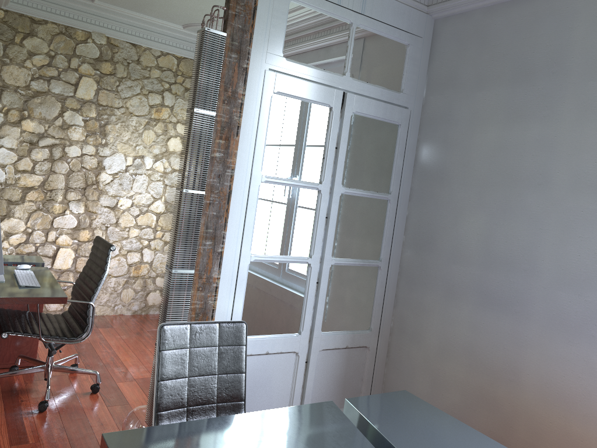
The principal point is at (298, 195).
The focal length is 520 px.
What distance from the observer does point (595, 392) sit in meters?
2.31

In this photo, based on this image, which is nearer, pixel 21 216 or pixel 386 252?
pixel 386 252

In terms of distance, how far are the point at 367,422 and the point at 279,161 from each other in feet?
4.52

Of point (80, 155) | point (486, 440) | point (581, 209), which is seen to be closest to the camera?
point (486, 440)

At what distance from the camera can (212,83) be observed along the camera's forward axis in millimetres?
2547

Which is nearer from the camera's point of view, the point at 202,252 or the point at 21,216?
the point at 202,252

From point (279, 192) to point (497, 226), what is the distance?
1206 mm

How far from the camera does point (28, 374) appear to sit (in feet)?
12.0

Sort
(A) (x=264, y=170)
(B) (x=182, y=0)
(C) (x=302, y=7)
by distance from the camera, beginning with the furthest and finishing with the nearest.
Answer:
1. (B) (x=182, y=0)
2. (C) (x=302, y=7)
3. (A) (x=264, y=170)

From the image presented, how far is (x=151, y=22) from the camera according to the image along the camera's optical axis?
5078 mm

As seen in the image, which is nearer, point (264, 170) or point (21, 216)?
point (264, 170)

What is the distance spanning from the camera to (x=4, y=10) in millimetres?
4585

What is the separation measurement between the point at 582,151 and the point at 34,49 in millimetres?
4543

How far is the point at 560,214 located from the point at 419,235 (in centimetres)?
92

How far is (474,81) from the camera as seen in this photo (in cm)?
305

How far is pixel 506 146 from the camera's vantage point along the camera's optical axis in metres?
2.82

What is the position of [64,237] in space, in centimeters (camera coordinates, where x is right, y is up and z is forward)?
(-227, -41, 501)

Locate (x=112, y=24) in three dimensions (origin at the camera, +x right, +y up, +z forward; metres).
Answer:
(-1.81, 1.66, 5.03)

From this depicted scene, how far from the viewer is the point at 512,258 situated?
272cm

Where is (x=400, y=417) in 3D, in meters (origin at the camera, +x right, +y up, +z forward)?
(0.44, -0.95, 2.21)

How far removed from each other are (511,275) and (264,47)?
5.79ft

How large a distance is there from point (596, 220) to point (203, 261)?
6.19 feet

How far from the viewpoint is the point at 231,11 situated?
2.58 m
